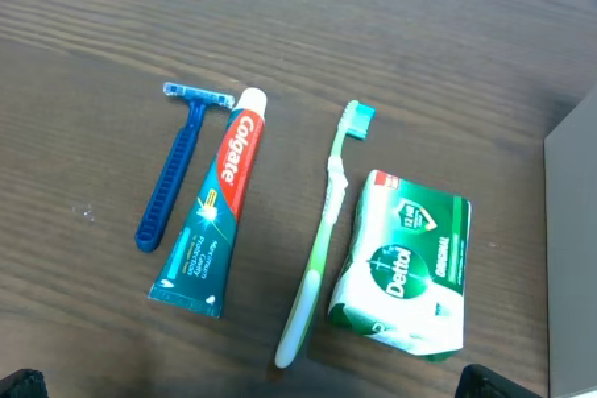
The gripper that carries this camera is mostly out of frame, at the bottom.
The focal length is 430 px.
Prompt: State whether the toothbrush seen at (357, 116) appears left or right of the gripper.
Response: My answer: right.

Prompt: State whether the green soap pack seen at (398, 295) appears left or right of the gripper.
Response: My answer: right.

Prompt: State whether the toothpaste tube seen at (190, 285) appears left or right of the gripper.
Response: My answer: left.

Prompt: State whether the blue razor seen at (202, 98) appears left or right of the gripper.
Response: My answer: left.

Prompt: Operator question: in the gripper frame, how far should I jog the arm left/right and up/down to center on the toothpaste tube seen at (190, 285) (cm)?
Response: Go 2 cm to the left and 4 cm down.

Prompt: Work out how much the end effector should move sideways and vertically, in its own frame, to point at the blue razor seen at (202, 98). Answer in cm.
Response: The in-plane displacement from the gripper axis to the blue razor seen at (202, 98) amounts to 2 cm to the left and 3 cm up.

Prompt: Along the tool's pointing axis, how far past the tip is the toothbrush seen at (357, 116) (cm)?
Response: That'd be 21 cm.

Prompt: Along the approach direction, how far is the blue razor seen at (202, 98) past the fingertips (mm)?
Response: About 212 mm.

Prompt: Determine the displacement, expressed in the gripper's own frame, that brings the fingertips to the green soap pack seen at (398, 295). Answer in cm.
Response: In the end effector's own frame, reaching the green soap pack seen at (398, 295) takes a move of 7 cm to the right, 3 cm down and 9 cm forward.

